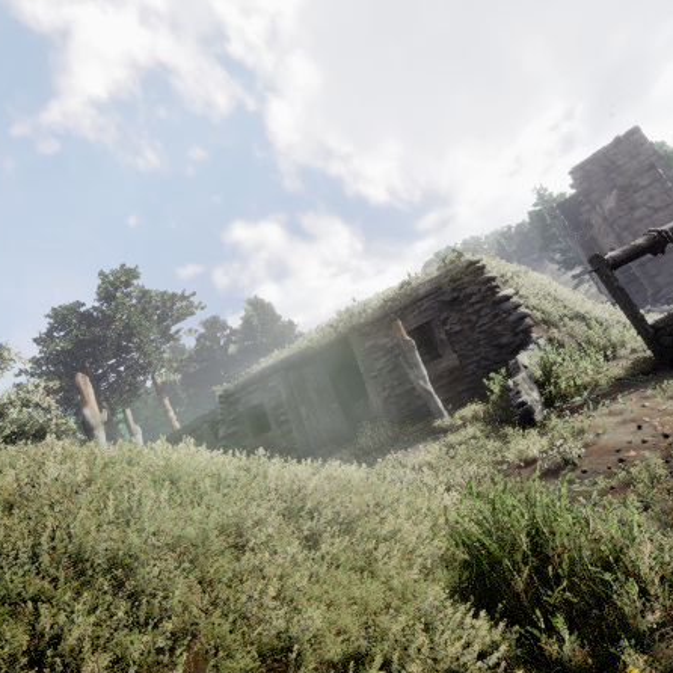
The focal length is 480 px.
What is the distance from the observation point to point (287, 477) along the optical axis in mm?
3480

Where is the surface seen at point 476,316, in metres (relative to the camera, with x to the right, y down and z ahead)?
(2.93, -0.41, 10.37)

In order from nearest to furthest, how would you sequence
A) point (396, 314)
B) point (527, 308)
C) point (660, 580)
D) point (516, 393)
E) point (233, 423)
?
1. point (660, 580)
2. point (516, 393)
3. point (527, 308)
4. point (396, 314)
5. point (233, 423)

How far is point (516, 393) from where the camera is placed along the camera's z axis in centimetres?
722

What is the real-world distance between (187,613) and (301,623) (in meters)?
0.49

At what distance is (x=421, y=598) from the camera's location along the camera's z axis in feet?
9.26

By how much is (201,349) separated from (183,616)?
51.3m

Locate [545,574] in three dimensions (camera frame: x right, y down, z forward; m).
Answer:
(1.40, 1.61, 3.33)

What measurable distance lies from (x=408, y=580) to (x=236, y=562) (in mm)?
1055

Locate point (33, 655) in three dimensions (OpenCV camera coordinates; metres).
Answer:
(-0.99, 1.05, 1.54)

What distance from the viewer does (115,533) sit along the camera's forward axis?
2160 millimetres

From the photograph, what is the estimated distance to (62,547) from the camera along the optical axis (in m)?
1.90

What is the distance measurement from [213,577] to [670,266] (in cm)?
2547

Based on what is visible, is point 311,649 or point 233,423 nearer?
point 311,649

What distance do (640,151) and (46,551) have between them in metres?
35.1

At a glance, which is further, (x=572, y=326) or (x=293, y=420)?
(x=293, y=420)

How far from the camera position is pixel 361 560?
9.58ft

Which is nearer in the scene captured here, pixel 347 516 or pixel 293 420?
pixel 347 516

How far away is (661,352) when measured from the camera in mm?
7063

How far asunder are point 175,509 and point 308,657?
0.94 metres

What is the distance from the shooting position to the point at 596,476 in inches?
183

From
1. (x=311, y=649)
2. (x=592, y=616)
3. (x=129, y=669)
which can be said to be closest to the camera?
(x=129, y=669)

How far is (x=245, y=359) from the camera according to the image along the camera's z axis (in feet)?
170
